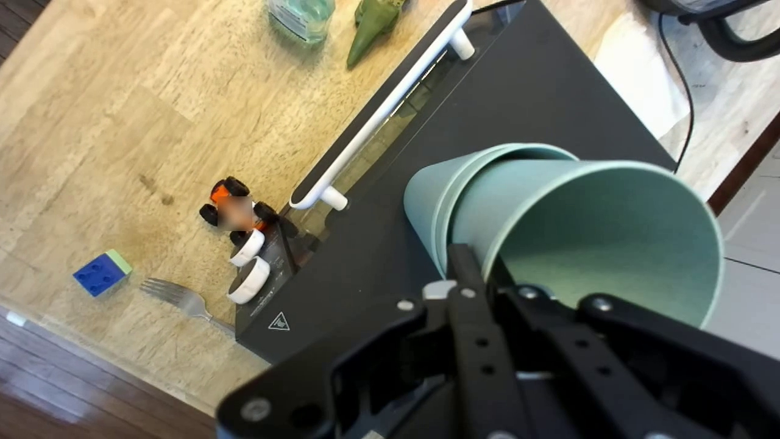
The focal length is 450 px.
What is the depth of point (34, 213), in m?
0.475
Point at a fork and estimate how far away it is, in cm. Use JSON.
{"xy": [169, 291], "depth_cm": 51.4}
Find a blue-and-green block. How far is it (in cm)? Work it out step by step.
Position in the image: (106, 270)
Edges: (93, 259), (112, 285)
Apparent span = sqrt((112 - 93)^2 + (285 - 259)^2) = 32 px
Real span ≈ 3.2 cm
Distance from the camera = focal length * real span / apparent span = 450 * 3.2 / 32 = 45.0 cm
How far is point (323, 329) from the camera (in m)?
0.355
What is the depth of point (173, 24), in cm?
47.1
